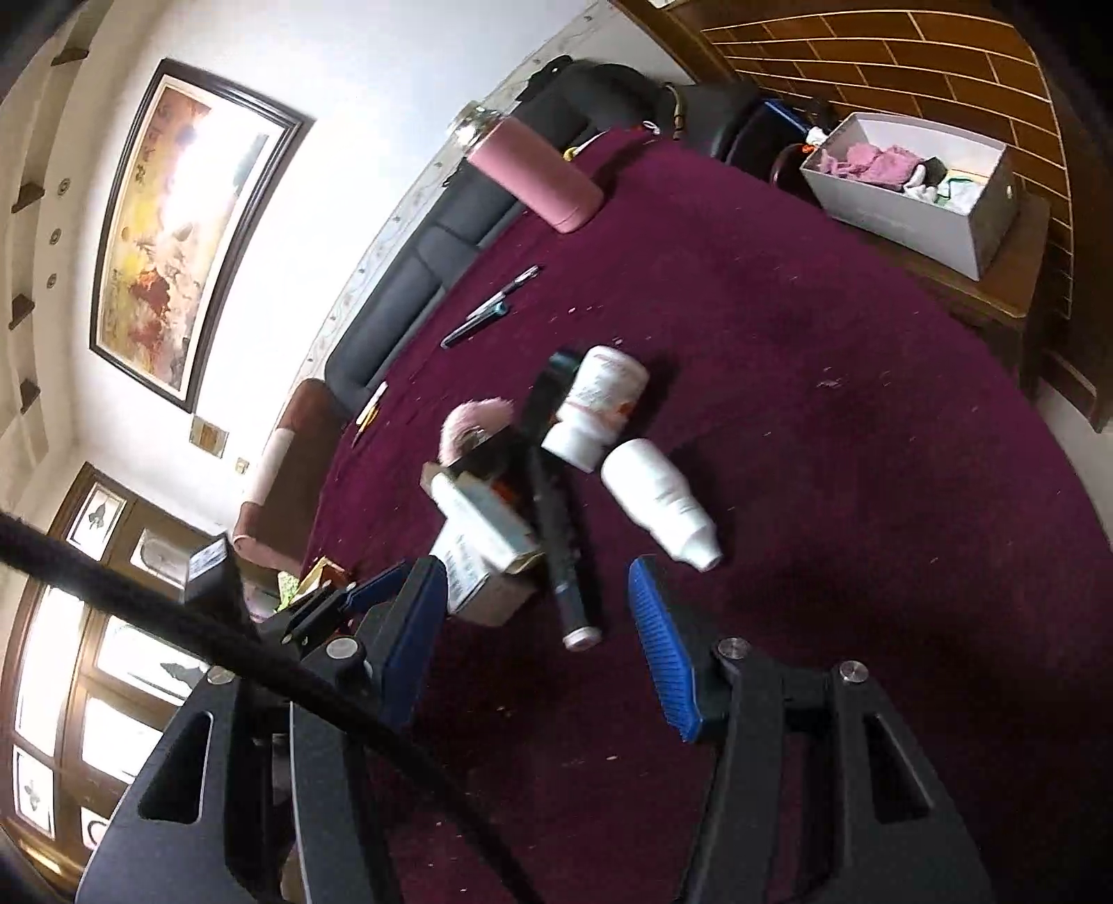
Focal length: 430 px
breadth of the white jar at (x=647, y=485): 2.5 cm
